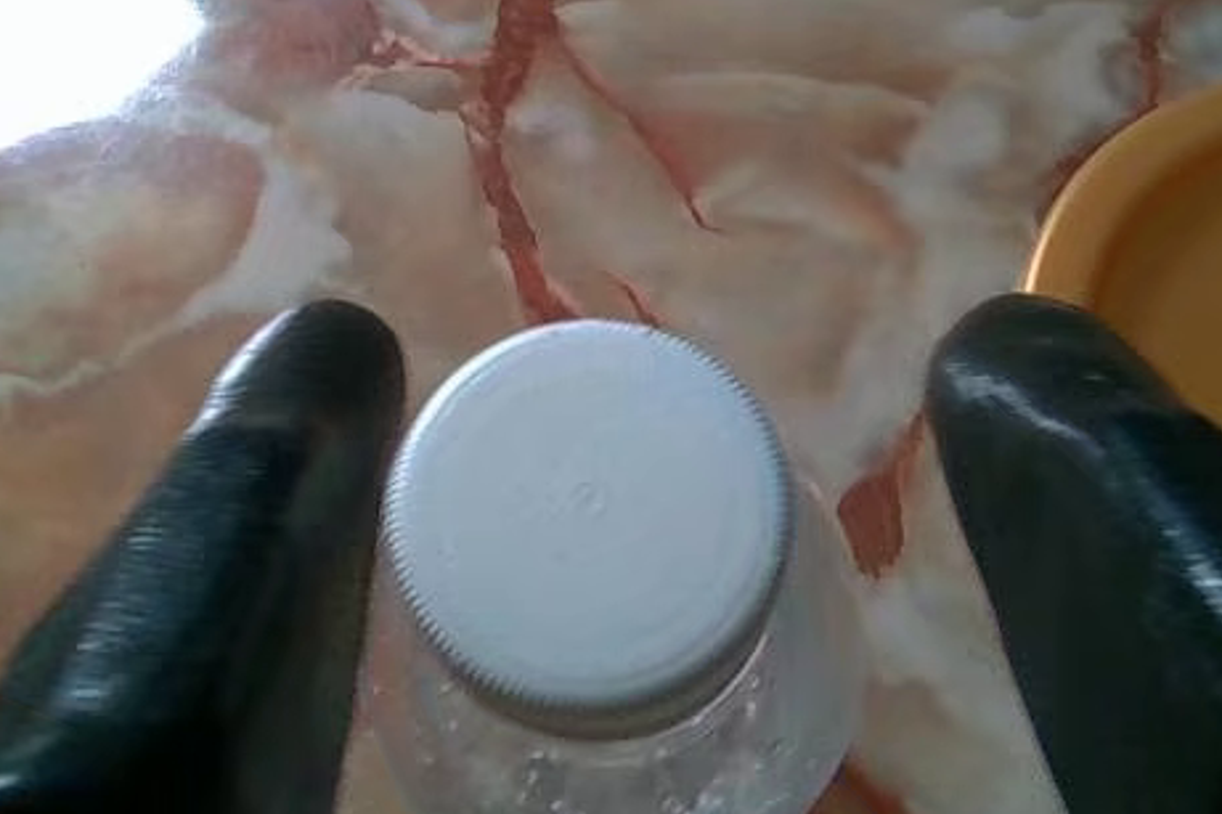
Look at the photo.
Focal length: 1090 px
- Compute the depth of the bottle cap located at column 589, row 497 in camera coordinates. Measure in millimeters. Answer in JSON.
- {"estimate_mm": 86}
- In the real world, how wide is the bottle cap located at column 589, row 497 in millimeters? Answer in JSON.
- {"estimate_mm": 31}
